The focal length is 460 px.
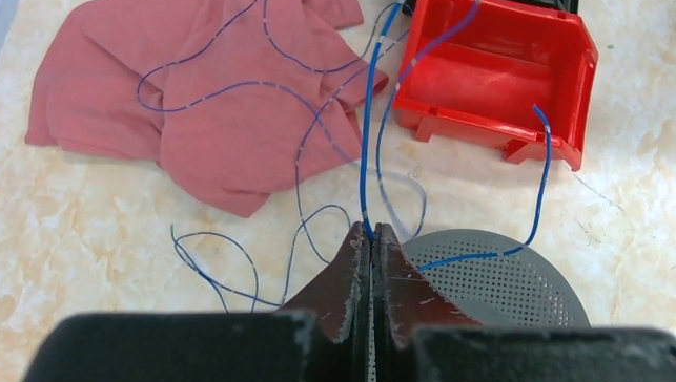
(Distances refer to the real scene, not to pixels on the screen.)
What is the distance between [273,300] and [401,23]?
0.303m

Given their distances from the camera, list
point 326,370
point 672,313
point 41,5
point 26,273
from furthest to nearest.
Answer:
point 41,5 → point 26,273 → point 672,313 → point 326,370

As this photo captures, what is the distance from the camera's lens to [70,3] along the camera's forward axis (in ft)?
1.605

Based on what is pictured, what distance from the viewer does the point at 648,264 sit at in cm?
40.5

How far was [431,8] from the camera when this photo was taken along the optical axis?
398mm

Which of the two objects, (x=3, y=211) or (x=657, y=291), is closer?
(x=657, y=291)

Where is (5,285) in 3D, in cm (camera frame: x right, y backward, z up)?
(-30.5, -44.2, -8.7)

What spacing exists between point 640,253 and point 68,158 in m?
0.557

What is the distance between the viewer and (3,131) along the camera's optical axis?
469 millimetres

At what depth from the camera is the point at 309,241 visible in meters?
0.431

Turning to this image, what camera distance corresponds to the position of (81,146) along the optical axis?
1.434 ft

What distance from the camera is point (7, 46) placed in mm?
485

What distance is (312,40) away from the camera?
40.9cm

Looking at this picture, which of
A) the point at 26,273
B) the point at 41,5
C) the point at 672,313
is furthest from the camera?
the point at 41,5

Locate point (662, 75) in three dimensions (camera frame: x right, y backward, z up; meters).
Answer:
(0.333, -0.434, 0.119)

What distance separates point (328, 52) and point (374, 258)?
0.339m

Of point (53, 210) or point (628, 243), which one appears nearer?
point (628, 243)

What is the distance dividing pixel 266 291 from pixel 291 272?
28mm

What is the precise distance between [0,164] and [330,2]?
361 millimetres

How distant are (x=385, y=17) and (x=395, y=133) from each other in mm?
126

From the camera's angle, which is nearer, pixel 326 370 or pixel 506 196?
pixel 326 370

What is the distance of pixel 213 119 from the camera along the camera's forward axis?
39.4 centimetres

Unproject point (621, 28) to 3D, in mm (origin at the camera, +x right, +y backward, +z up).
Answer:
(297, -445, 170)
